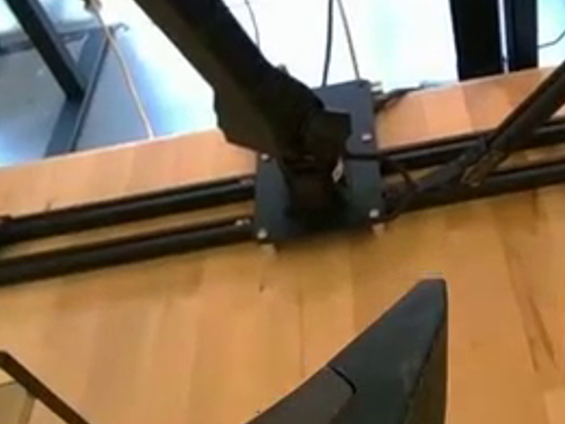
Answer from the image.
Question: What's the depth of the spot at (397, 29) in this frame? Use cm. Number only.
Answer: 226.1

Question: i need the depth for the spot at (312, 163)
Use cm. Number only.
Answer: 63.9

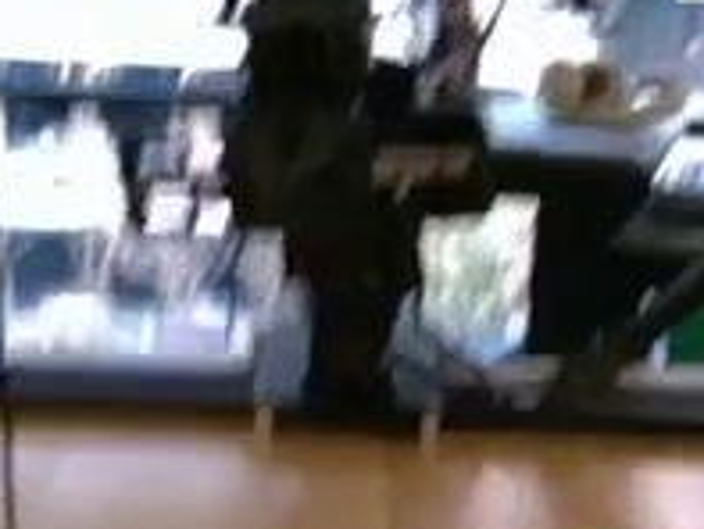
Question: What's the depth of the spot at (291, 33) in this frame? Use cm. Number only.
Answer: 59.0

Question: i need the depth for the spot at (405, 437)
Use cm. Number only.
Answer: 74.6

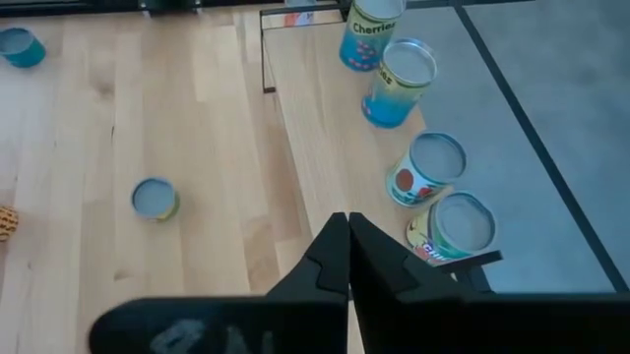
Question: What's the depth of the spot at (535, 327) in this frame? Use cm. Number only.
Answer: 3.4

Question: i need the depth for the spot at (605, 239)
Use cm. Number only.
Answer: 154.1

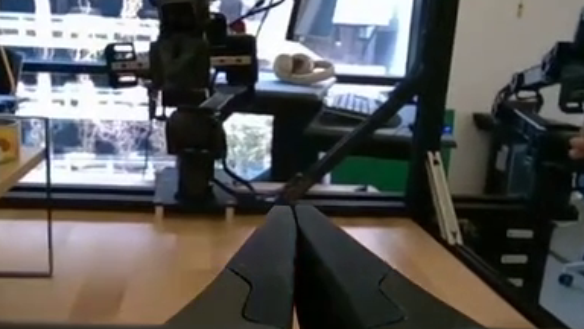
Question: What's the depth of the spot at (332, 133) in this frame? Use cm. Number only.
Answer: 120.7

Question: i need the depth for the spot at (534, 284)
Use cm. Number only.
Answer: 88.5

